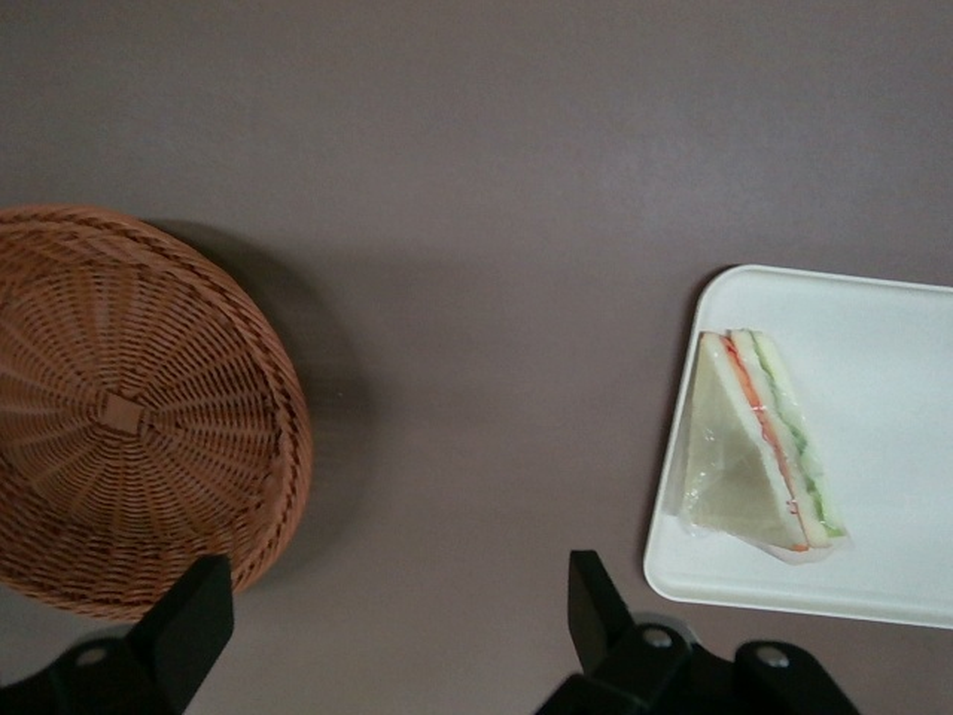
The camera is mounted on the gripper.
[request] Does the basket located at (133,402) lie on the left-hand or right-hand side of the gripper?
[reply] left
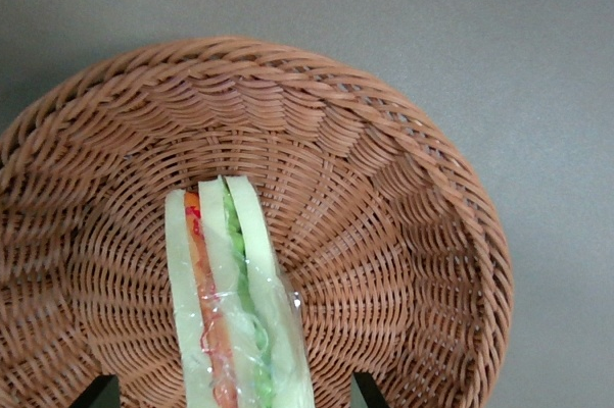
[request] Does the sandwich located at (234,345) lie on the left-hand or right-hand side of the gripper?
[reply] left
